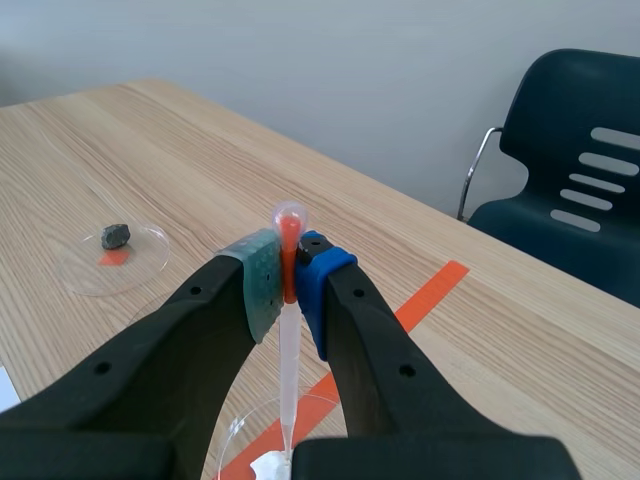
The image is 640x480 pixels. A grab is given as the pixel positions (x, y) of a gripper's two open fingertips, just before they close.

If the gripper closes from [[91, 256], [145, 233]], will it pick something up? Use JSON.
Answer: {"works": true}

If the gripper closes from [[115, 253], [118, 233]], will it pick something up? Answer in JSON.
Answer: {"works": true}

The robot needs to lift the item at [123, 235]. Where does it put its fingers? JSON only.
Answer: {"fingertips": [[87, 250], [146, 236]]}

